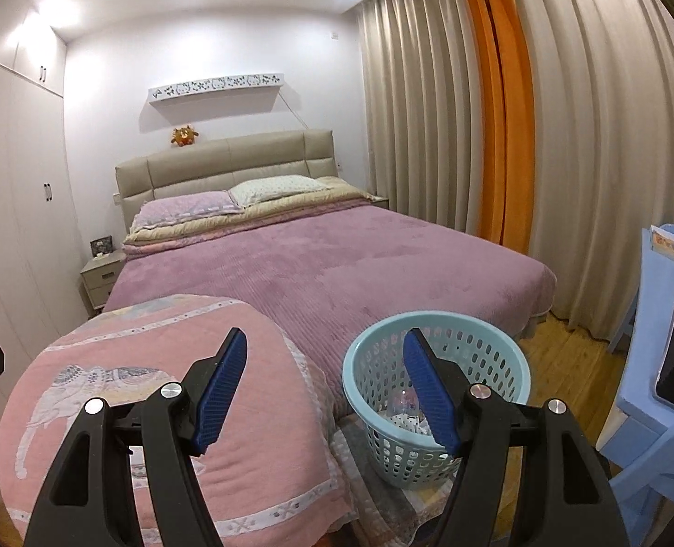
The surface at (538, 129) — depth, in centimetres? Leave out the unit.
118.0
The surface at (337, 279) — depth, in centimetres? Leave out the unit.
97.2
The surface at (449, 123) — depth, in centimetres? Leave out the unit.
171.2
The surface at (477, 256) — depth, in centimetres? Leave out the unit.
108.3
